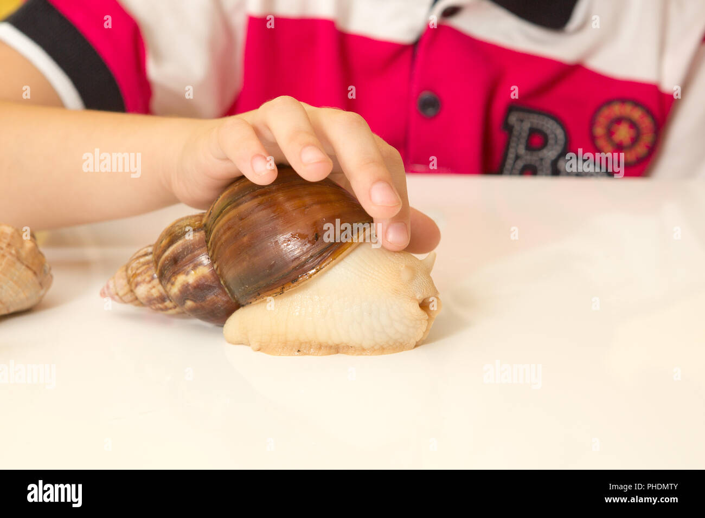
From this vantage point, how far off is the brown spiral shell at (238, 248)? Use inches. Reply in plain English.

Looking through the camera, the brown spiral shell at (238, 248) is about 12.5in away.

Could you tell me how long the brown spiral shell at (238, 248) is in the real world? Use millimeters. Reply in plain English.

The length of the brown spiral shell at (238, 248) is about 90mm.

